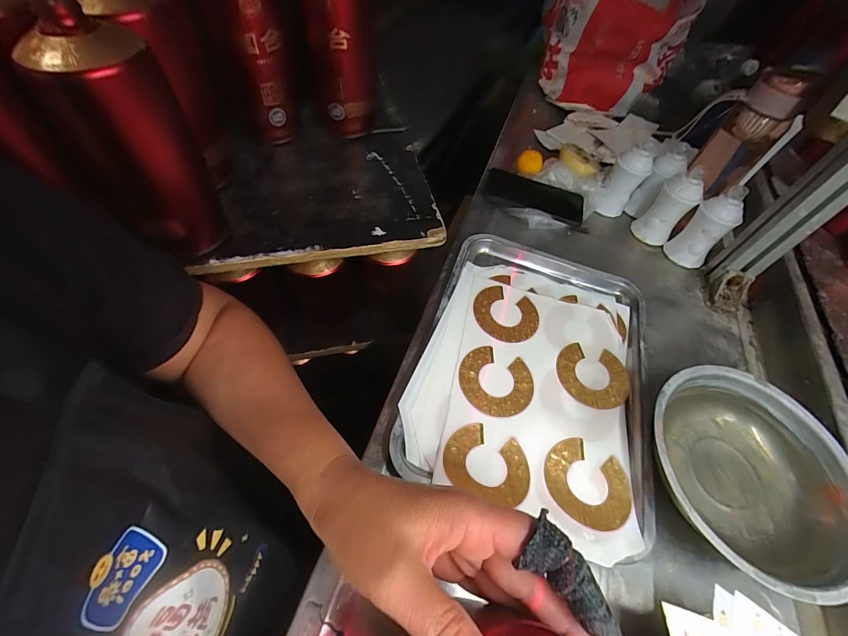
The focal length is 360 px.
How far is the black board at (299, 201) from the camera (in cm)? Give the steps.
Edge pixels: (186, 267), (445, 234)
Real span ≈ 32.8 cm
Apparent span = sqrt((445 - 186)^2 + (267 - 234)^2) = 261 px
Distance = focal length * real span / apparent span = 360 * 32.8 / 261 = 45.2 cm
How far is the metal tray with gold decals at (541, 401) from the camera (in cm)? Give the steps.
Edge pixels: (590, 268), (590, 562)
Real span ≈ 34.3 cm
Apparent span = 562 - 268 = 294 px
Distance = focal length * real span / apparent span = 360 * 34.3 / 294 = 42.0 cm
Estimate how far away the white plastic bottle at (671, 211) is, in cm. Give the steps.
Edge pixels: (702, 169), (640, 241)
Real span ≈ 14.7 cm
Apparent span = sqrt((702 - 640)^2 + (241 - 169)^2) = 95 px
Distance = focal length * real span / apparent span = 360 * 14.7 / 95 = 55.7 cm
